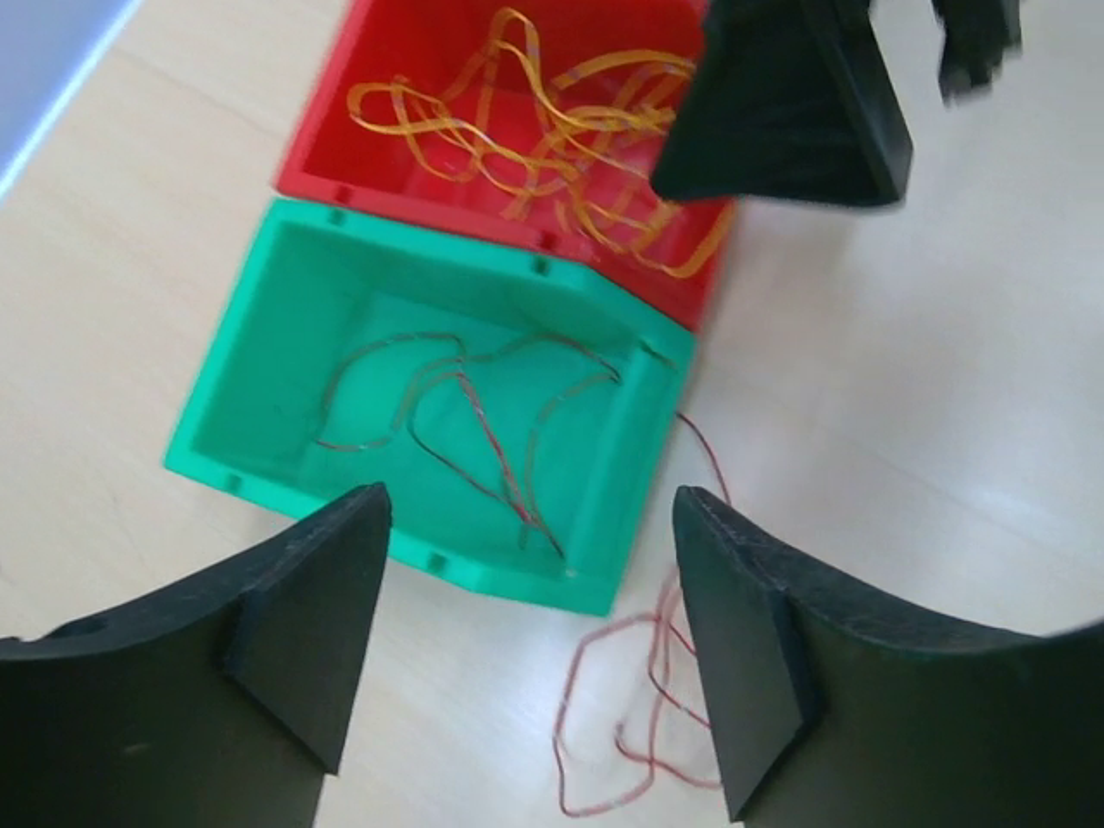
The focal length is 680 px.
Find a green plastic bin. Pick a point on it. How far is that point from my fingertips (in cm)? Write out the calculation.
Where the fingertips would meet: pixel (530, 497), depth ≈ 14.9 cm
Green plastic bin: pixel (338, 283), depth ≈ 31.5 cm
Forward = object depth − fingertip depth = 31.5 − 14.9 = 16.6 cm
Right of the fingertips ≈ -9.6 cm
Down from the fingertips ≈ -8.2 cm
Straight-line distance = √(forward² + right² + down²) = √(16.6² + (-9.6)² + (-8.2)²) = 20.9 cm
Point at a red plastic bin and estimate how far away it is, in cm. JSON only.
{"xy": [342, 164], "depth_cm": 29.2}
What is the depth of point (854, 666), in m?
0.06
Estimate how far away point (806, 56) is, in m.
0.15
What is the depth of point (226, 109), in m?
0.39
